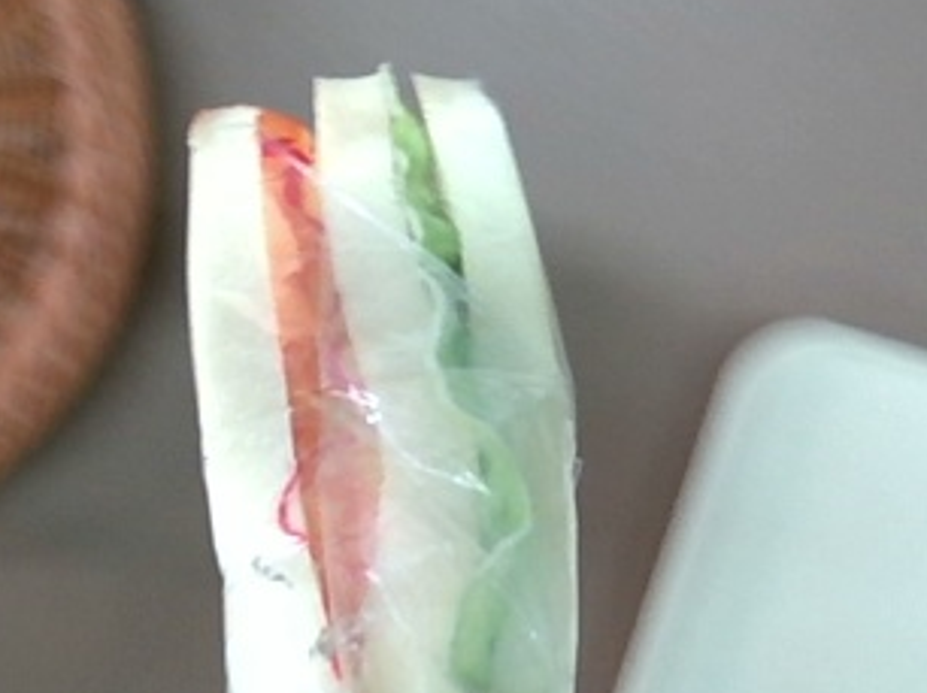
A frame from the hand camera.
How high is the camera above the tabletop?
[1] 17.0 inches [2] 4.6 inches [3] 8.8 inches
1
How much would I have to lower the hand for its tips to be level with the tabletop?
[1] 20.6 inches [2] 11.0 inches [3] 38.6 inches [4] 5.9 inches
2
